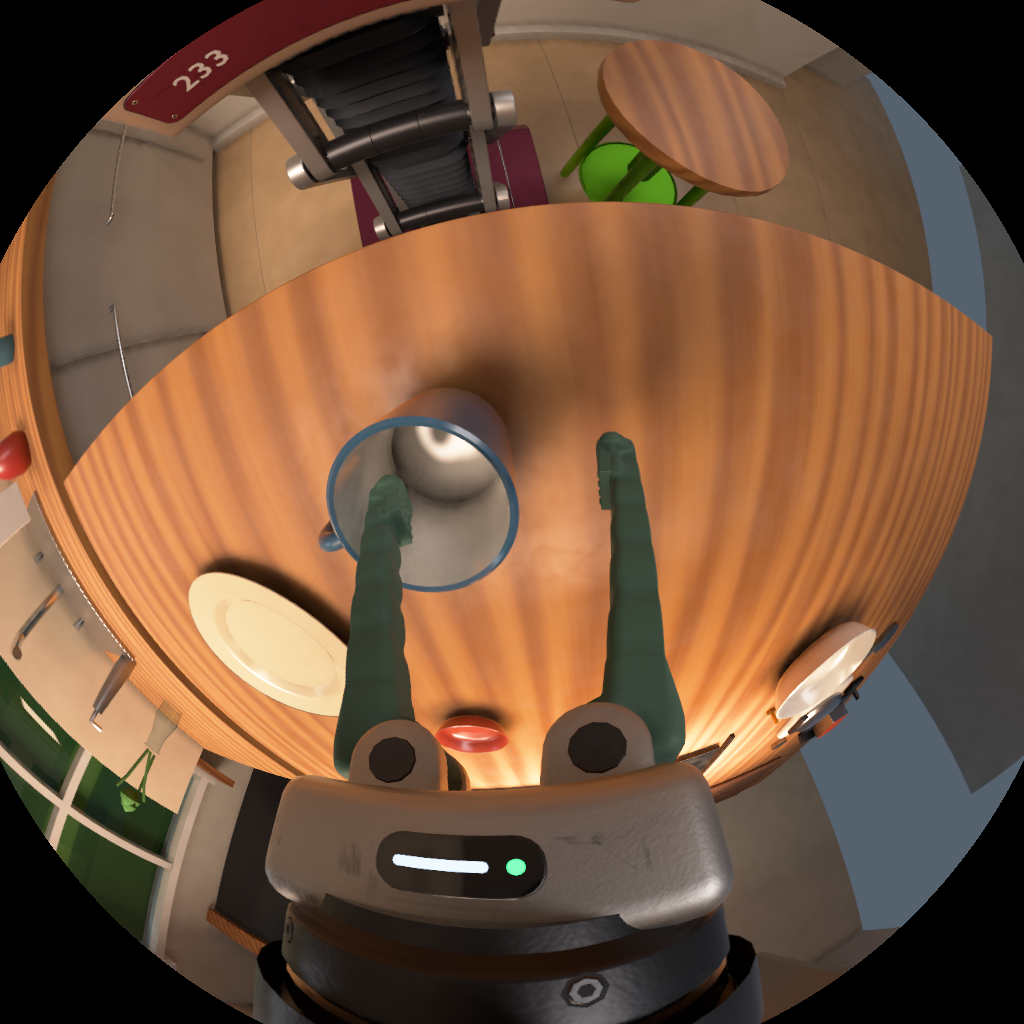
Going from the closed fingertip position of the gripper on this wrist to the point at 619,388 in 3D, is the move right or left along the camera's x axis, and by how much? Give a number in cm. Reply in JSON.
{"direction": "right", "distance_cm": 7.8}

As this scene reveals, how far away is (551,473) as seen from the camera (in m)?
0.242

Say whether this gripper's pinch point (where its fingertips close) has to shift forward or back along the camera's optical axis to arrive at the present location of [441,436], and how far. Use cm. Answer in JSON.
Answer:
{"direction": "forward", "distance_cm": 4.9}

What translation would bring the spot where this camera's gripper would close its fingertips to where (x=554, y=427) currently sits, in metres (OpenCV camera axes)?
(0.035, -0.037, 0.054)

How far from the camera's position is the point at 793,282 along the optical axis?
6.41 inches

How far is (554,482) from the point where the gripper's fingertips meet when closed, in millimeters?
82

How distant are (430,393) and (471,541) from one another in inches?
3.48

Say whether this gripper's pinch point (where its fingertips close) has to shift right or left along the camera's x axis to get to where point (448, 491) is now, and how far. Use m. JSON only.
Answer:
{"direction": "left", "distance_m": 0.039}

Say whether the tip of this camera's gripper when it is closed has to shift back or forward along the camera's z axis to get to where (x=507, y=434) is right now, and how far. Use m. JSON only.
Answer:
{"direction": "forward", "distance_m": 0.039}

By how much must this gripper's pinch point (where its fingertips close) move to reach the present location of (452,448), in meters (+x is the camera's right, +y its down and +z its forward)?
(-0.034, -0.023, 0.053)

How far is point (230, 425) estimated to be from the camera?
0.691ft

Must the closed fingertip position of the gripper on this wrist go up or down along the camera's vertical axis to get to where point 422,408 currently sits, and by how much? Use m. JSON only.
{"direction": "up", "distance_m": 0.025}

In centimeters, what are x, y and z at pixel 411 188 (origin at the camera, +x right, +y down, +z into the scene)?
(-17.6, -56.7, 39.2)

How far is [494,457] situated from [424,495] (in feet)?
0.395

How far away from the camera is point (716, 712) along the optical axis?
1.525 ft

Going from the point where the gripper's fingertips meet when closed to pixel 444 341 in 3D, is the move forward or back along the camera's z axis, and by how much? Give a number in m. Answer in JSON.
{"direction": "forward", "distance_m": 0.024}

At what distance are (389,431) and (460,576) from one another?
0.343 ft

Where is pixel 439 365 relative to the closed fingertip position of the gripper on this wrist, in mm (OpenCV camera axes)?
(-41, -74, 31)

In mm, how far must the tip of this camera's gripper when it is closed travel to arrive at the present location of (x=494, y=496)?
46

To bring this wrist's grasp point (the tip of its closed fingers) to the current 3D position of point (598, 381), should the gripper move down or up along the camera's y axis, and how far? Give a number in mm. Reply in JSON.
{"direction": "up", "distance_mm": 67}
